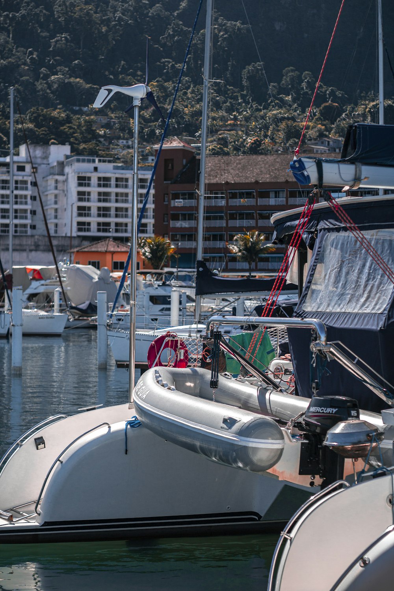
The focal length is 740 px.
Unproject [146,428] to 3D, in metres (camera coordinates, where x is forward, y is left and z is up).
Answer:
(8.23, 0.56, -1.48)

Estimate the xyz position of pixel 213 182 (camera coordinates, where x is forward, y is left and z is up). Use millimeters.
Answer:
(73500, -1663, 11212)

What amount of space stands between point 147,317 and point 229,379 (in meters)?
20.3

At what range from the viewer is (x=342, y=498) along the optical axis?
5.62m

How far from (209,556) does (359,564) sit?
3.17m

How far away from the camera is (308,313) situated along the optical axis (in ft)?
30.5

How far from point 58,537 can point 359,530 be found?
3864mm

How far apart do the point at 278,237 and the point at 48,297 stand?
44203mm

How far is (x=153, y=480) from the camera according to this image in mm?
8344

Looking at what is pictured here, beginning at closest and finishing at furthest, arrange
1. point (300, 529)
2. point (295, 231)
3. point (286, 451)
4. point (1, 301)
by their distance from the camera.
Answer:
1. point (300, 529)
2. point (286, 451)
3. point (295, 231)
4. point (1, 301)

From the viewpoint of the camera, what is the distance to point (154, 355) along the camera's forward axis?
11984 mm

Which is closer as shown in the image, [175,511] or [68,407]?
[175,511]

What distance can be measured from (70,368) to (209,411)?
1984 cm

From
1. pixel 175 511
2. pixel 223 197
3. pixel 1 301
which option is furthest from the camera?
pixel 223 197

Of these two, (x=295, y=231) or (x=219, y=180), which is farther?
(x=219, y=180)

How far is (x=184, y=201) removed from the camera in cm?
7550

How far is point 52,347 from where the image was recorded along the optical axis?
3475 centimetres

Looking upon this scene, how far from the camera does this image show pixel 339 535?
5555 millimetres

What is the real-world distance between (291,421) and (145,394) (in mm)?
1886

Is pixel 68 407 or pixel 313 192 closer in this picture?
pixel 313 192

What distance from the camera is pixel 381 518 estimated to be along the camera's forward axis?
5543 millimetres

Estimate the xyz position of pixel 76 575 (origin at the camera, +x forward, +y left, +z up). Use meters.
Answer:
(7.49, 1.22, -2.83)

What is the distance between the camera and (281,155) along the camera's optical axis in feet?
250
